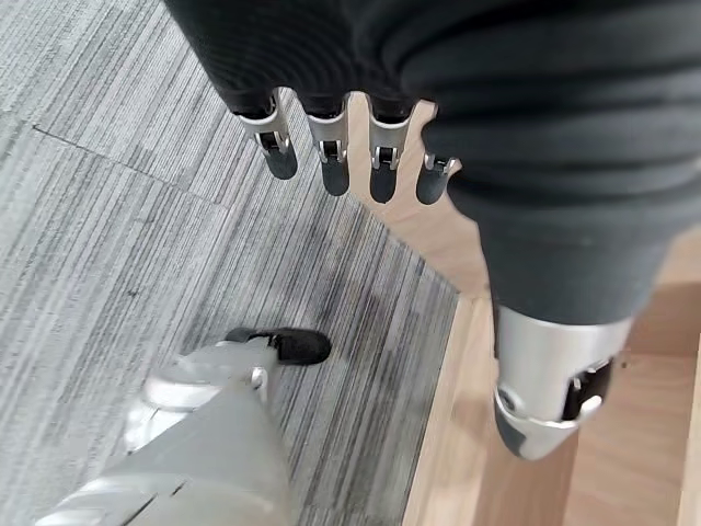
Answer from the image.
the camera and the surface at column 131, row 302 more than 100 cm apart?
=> no
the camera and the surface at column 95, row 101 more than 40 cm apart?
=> yes
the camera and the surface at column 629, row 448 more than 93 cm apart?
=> no
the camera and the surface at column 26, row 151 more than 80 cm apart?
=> no
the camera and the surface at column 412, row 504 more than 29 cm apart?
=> yes
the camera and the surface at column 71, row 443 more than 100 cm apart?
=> no
